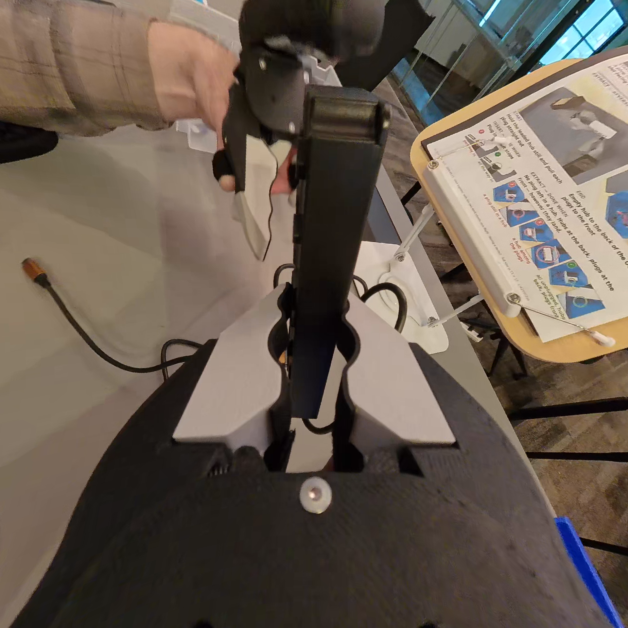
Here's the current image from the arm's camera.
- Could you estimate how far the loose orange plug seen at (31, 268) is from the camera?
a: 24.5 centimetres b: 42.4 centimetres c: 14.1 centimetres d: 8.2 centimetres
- a
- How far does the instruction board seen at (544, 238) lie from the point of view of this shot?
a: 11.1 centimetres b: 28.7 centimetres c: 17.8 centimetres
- b
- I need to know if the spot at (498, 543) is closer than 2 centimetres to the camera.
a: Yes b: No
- b
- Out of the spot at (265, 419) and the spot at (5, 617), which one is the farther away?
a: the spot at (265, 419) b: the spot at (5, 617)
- b
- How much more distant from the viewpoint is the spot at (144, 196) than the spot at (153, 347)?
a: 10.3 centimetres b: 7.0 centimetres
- b
